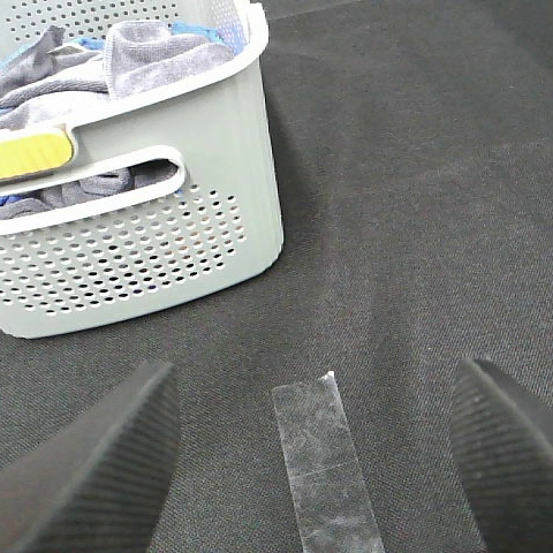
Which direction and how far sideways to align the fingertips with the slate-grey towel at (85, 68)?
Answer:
left 18.0 centimeters
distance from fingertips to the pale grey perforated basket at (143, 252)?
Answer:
28.8 centimeters
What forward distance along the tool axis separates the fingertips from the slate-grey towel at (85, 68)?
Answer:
39.0 centimeters
